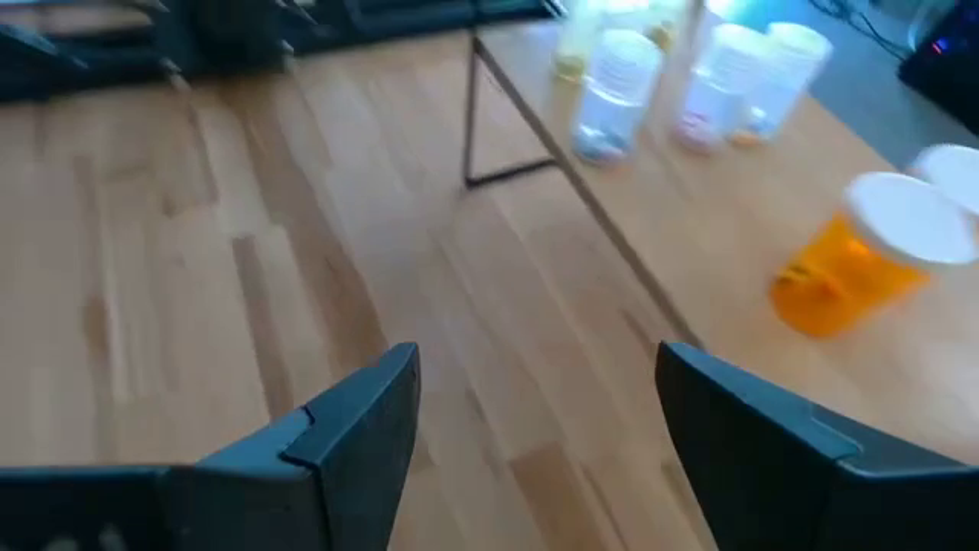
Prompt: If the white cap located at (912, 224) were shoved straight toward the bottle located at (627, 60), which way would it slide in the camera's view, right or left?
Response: Left

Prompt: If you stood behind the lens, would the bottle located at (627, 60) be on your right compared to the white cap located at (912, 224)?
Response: No

